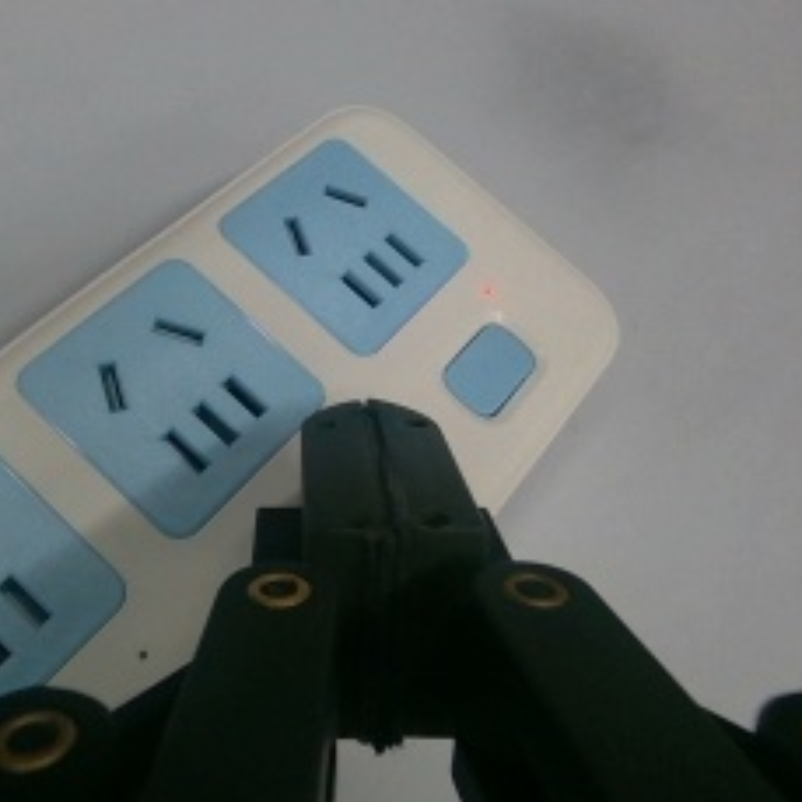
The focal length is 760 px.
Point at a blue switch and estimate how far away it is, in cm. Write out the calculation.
Pixel: (488, 369)
Endpoints: (465, 346), (512, 393)
Size in the image = sqrt((512 - 465)**2 + (393 - 346)**2) = 66 px
Actual size ~ 1.1 cm
Distance = focal length * actual size / size in the image = 760 * 1.1 / 66 = 12.7 cm
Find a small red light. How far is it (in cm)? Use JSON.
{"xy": [495, 316], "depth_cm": 13.4}
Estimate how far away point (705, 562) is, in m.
0.159
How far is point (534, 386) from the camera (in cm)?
13.1
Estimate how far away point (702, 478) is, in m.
0.167
